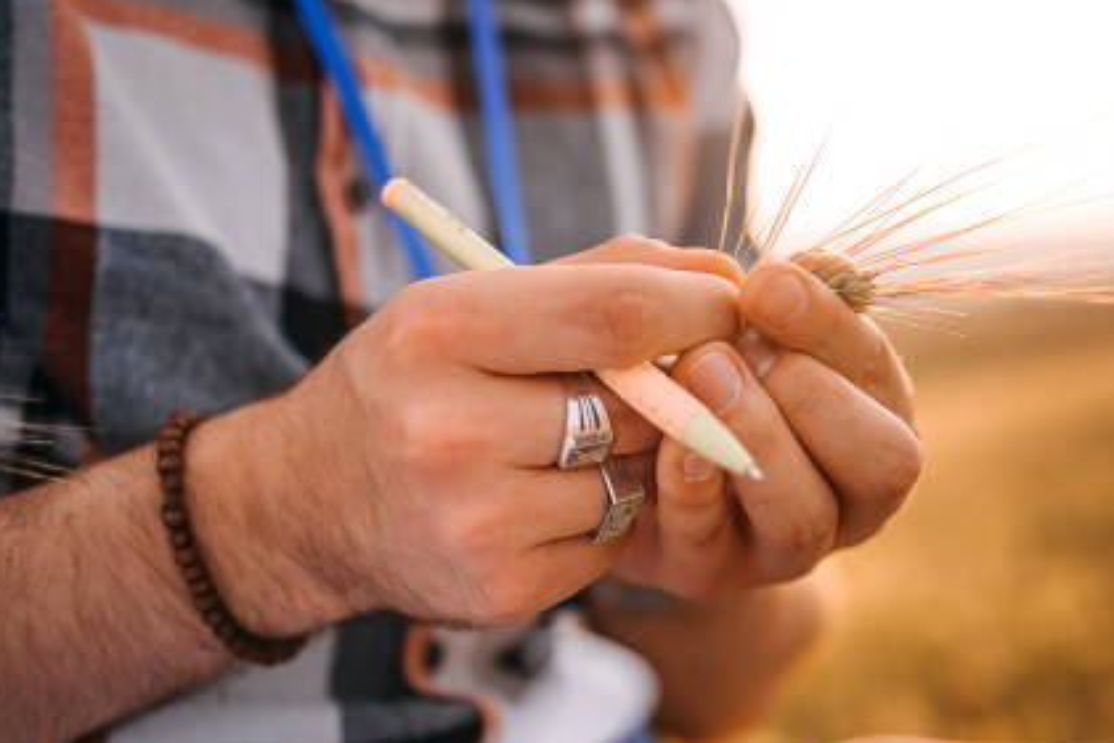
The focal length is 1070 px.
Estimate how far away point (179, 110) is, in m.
0.380
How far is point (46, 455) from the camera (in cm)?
34.9
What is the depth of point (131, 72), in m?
0.374
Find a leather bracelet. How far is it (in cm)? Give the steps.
Position in the image: (194, 558)
Endpoints: (157, 439), (253, 662)
Size in the image = √((253 - 157)² + (662 - 439)²) = 243 px
True size ≈ 6.8 cm
Depth = focal length × true size / size in the image = 1070 × 6.8 / 243 = 29.9 cm
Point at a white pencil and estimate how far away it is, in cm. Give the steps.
Position in the image: (619, 380)
Endpoints: (388, 184), (762, 476)
Size in the image = √((762 - 388)² + (476 - 184)²) = 474 px
True size ≈ 11.9 cm
Depth = focal length × true size / size in the image = 1070 × 11.9 / 474 = 26.9 cm
